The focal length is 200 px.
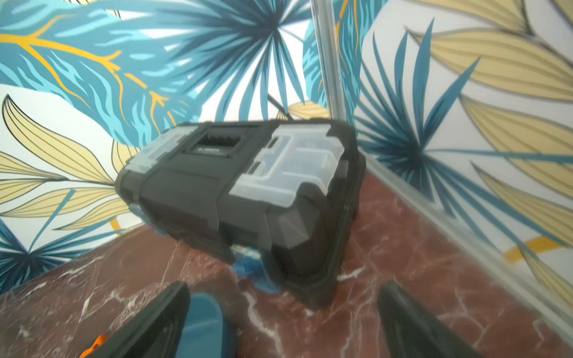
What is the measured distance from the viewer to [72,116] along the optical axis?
41.5 centimetres

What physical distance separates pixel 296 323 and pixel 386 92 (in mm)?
393

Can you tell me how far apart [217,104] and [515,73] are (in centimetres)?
49.3

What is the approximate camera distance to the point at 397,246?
0.308m

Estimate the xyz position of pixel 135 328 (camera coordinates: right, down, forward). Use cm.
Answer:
(-4.8, 4.6, 6.5)

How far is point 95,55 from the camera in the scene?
383 millimetres

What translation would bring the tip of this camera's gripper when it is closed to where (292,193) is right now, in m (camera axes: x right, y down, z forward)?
(0.010, -0.036, 0.098)

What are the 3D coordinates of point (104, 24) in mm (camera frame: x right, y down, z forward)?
(-326, -260, 368)

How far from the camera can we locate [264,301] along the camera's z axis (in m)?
0.312

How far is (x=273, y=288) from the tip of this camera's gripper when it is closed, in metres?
0.160

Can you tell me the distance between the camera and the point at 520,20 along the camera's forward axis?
0.605 ft

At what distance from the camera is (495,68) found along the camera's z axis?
21.4 centimetres

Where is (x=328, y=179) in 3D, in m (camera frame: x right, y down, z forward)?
(0.047, 0.003, 0.206)

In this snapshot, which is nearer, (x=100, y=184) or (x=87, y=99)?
(x=87, y=99)

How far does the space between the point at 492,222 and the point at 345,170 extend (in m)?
0.246

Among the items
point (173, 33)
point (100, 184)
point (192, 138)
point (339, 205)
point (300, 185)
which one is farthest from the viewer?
point (100, 184)

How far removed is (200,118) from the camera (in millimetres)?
495

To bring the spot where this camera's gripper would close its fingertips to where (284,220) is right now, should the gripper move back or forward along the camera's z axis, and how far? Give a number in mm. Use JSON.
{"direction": "forward", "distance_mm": 86}

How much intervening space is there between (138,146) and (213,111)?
0.636 feet

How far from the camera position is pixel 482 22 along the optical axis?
0.685 feet

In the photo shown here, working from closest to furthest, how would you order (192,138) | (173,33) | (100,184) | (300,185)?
(300,185)
(192,138)
(173,33)
(100,184)

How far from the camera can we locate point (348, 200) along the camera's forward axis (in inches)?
9.94

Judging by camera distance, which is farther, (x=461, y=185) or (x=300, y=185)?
(x=461, y=185)

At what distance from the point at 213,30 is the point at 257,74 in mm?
120

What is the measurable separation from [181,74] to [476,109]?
1.692 feet

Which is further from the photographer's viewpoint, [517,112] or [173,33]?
[173,33]

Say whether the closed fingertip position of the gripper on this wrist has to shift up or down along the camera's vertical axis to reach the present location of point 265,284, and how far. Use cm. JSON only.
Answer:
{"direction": "down", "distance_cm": 6.9}
